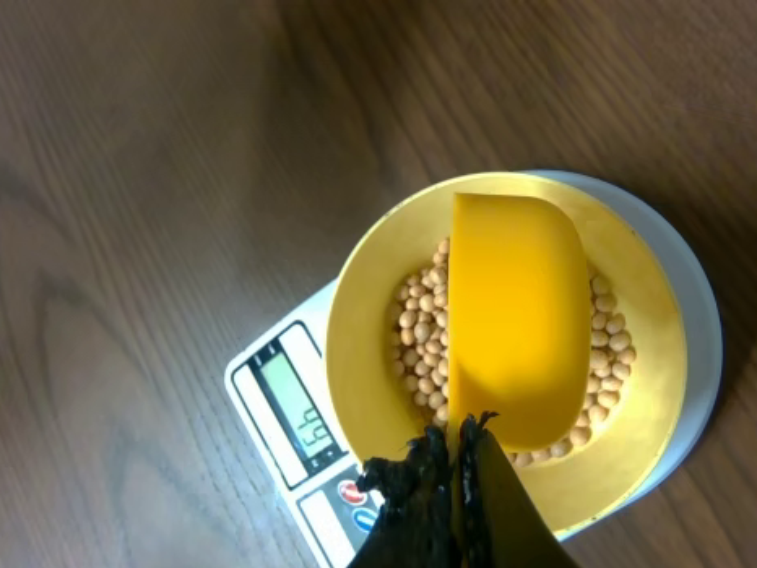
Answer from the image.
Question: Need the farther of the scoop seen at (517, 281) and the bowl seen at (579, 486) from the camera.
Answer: bowl

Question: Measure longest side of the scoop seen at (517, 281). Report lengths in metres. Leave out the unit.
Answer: 0.060

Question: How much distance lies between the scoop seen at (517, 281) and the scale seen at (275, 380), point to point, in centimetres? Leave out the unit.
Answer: 18.1

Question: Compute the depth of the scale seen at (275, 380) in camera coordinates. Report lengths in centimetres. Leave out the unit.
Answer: 26.3

